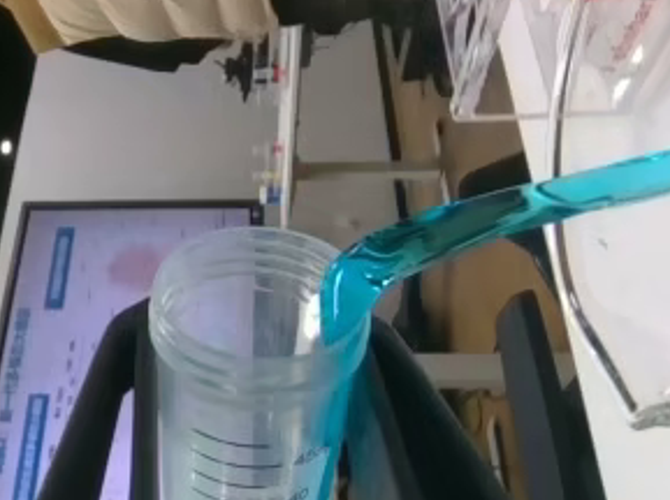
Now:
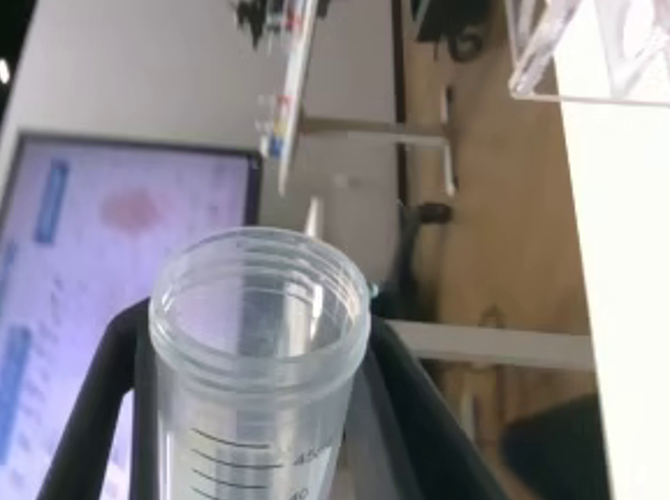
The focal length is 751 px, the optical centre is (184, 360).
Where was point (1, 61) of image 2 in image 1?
[5, 142]
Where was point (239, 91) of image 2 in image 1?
[233, 146]
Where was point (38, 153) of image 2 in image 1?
[42, 222]
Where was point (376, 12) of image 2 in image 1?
[361, 57]
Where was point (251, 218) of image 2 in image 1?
hidden
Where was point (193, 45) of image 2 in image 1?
[186, 105]
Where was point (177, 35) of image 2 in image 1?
[169, 97]
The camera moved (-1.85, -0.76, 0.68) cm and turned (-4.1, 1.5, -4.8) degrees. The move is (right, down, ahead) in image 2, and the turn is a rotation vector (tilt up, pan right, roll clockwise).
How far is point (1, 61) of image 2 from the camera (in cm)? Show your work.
In image 1: (5, 142)
Lens distortion: small
Without the rotation = (5, 142) rotated by (4.1, -1.5, 4.8) degrees = (1, 65)
Shift in y = 65 − 61 = 4 px, too small to triangulate
Estimated depth ≈ 507.9 cm
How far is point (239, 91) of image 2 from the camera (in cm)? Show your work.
In image 1: (233, 146)
Lens distortion: small
Without the rotation = (233, 146) rotated by (4.1, -1.5, 4.8) degrees = (235, 91)
Shift in x = 235 − 239 = -4 px, too small to triangulate
Estimated depth ≈ 373.3 cm
